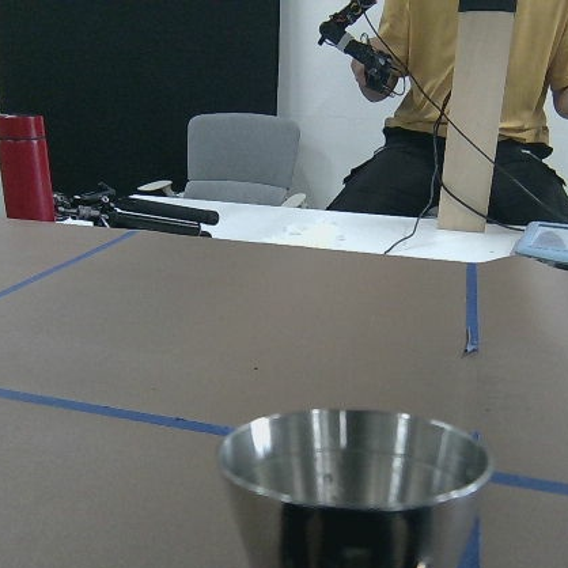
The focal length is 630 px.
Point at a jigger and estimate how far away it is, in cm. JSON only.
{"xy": [336, 553], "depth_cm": 18.0}
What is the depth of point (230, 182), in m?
2.365
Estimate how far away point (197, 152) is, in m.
2.371
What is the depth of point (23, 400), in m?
0.387
